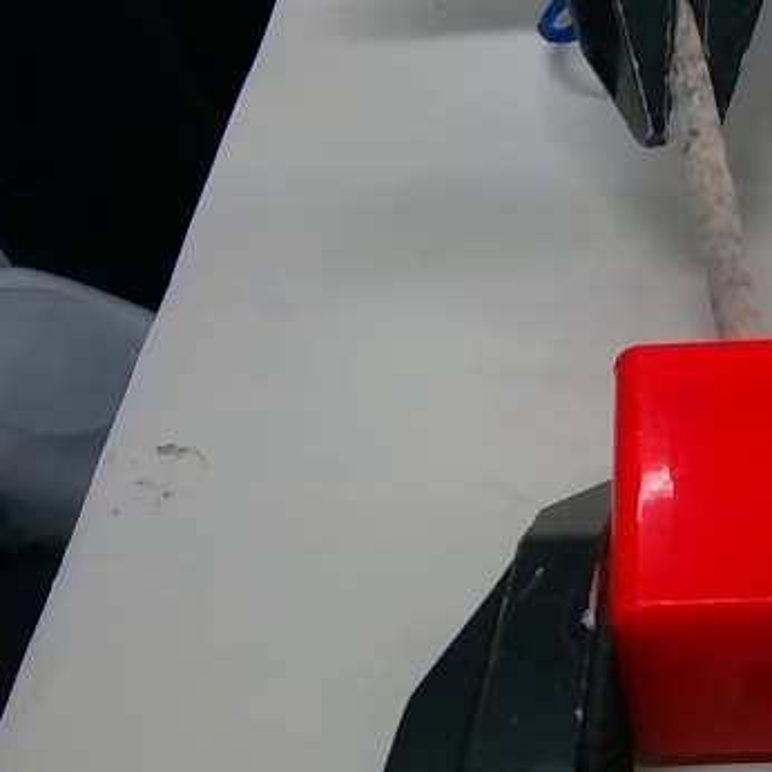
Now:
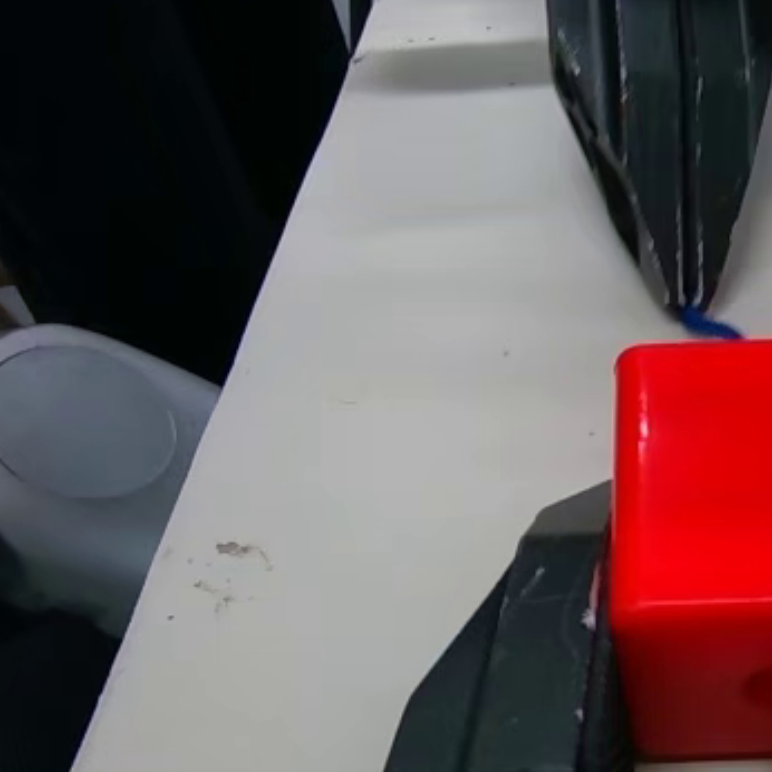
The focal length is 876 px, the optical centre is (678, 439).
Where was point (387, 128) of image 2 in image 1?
[317, 52]
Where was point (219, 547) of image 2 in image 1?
[158, 449]
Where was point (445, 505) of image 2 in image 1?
[369, 406]
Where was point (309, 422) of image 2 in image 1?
[242, 334]
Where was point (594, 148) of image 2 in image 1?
moved
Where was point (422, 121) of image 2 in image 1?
[352, 44]
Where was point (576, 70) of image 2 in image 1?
moved
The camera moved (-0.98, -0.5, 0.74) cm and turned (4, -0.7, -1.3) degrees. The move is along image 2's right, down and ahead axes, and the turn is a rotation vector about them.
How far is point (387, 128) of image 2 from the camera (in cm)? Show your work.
In image 1: (317, 52)
Lens distortion: small
Corrected for the turn = (317, 52) rotated by (-4, 0.7, 1.3) degrees = (347, 117)
Parallax in x = 347 - 387 = -40 px
Pixels from centre = 347 - 678 = -331 px
Depth = (focal length * move right - pixels from centre * move ahead) / parallax = (876 * (-0.98) - (-331) * 0.74) / (-40) = (-858.48 - (-244.94)) / (-40) = -613.54 / (-40) = 15.3 cm
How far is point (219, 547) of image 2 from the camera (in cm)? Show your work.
In image 1: (158, 449)
Lens distortion: small
Corrected for the turn = (158, 449) rotated by (-4, 0.7, 1.3) degrees = (170, 498)
Parallax in x = 170 - 219 = -49 px
Pixels from centre = 170 - 678 = -508 px
Depth = (focal length * move right - pixels from centre * move ahead) / parallax = (876 * (-0.98) - (-508) * 0.74) / (-49) = (-858.48 - (-375.92)) / (-49) = -482.56 / (-49) = 9.8 cm
